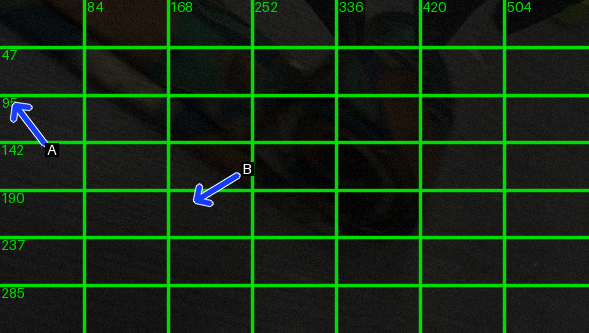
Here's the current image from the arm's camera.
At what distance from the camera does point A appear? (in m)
0.218 meters
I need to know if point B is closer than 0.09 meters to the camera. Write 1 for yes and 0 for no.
0
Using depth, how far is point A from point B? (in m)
0.071 meters
